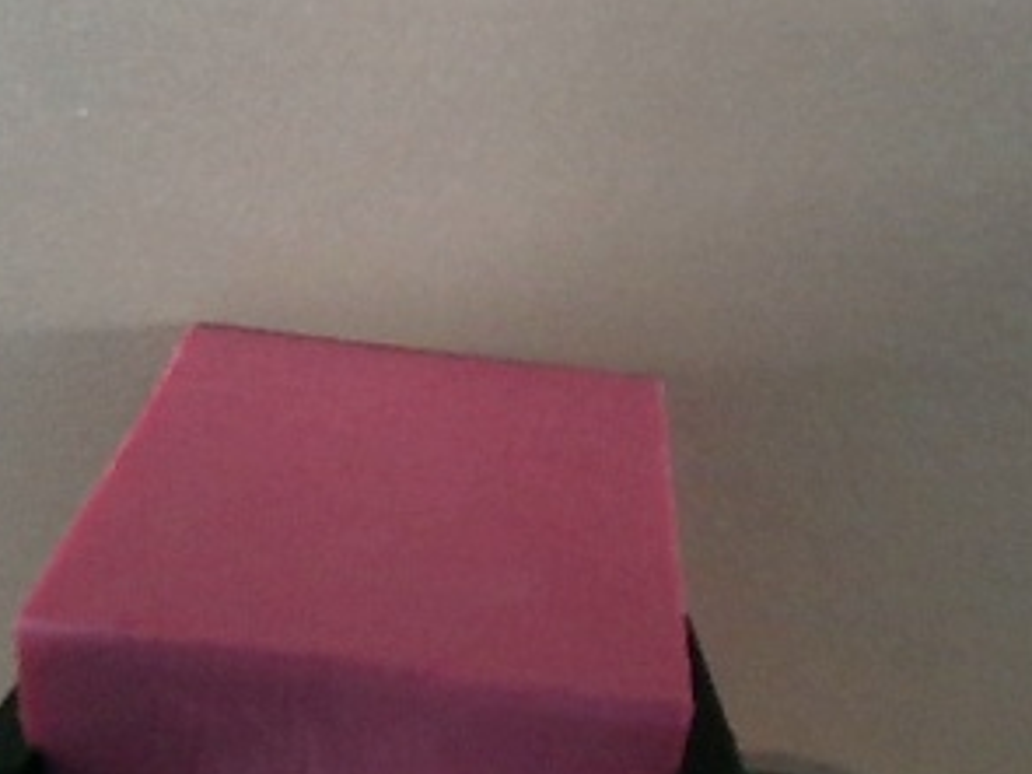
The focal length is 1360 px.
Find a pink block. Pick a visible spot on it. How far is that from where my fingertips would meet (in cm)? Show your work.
Where the fingertips would meet: pixel (377, 717), depth ≈ 16.4 cm
Pink block: pixel (355, 681), depth ≈ 11.7 cm
Forward = object depth - fingertip depth = 11.7 - 16.4 = -4.7 cm
Right of the fingertips ≈ 0.1 cm
Down from the fingertips ≈ -2.1 cm
Distance = √(forward² + right² + down²) = √((-4.7)² + 0.1² + (-2.1)²) = 5.1 cm
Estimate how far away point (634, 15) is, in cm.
15.3
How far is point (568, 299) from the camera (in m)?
0.17
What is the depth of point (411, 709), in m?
0.12
